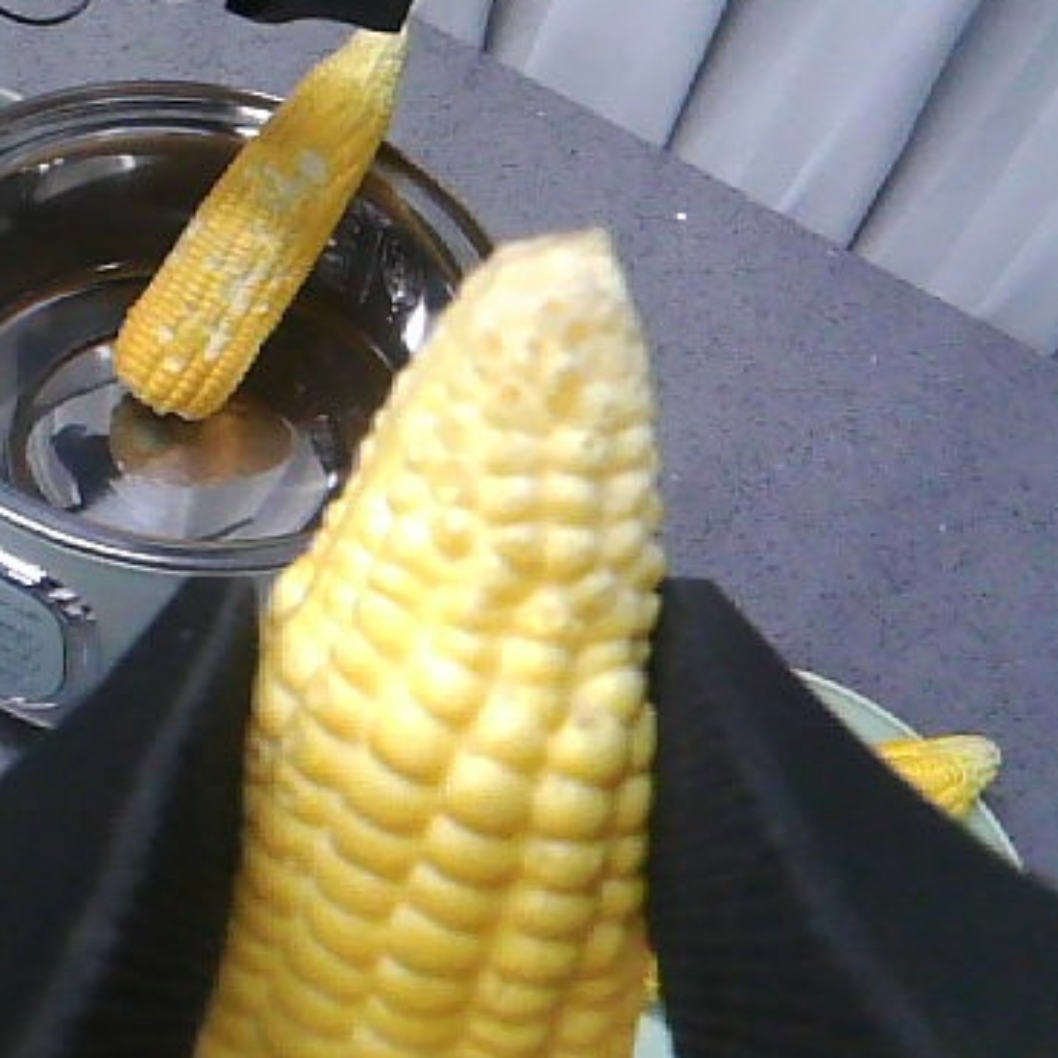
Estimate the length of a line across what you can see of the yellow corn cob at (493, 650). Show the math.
Real span ≈ 3.0 cm
Endpoints: (264, 642), (645, 656)
Apparent span = √((645 − 264)² + (656 − 642)²) = 381 px
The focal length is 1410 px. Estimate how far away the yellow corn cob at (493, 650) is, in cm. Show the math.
Depth = focal length × real span / apparent span = 1410 × 3.0 / 381 = 11.1 cm
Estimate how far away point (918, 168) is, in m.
0.800
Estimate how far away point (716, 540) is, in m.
0.658
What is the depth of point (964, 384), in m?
0.774
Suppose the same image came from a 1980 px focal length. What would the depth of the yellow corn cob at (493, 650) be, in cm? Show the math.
Depth = focal length × real span / apparent span = 1980 × 3.0 / 381 = 15.6 cm
